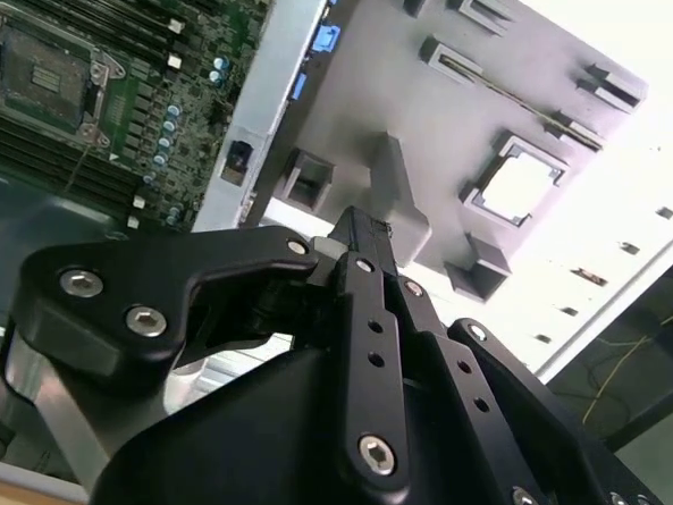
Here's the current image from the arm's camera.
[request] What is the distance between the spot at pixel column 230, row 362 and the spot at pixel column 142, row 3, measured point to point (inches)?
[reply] 12.9 inches
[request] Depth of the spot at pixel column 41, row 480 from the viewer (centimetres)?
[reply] 93.2 centimetres
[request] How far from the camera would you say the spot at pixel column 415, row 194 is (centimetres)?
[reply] 37.2 centimetres
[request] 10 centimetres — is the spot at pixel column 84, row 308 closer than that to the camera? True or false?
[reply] true
